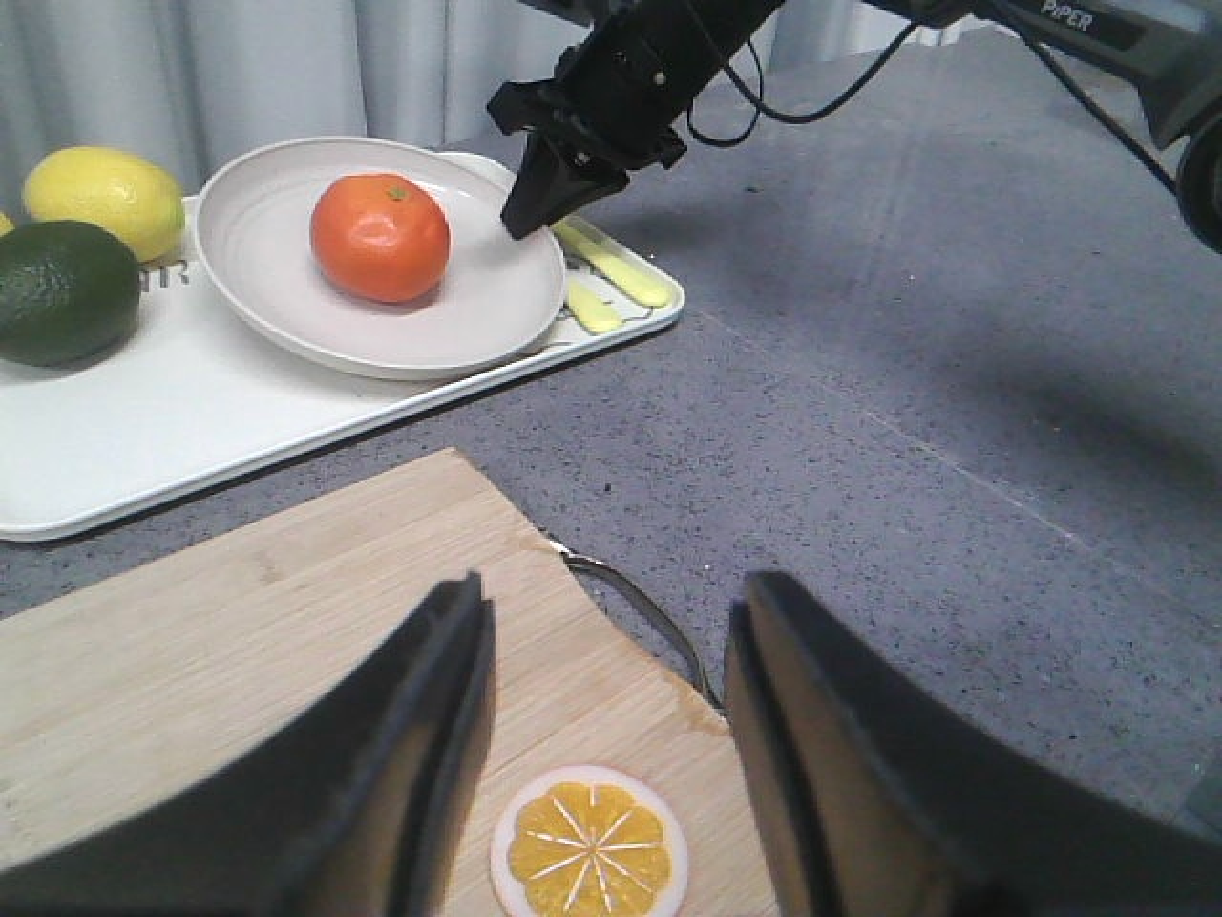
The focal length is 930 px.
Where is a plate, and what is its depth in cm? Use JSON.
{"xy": [499, 297], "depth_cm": 54.5}
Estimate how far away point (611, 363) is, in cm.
51.8
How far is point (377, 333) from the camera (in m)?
0.51
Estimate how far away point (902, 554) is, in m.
0.41
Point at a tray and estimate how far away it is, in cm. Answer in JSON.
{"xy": [201, 402], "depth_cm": 45.4}
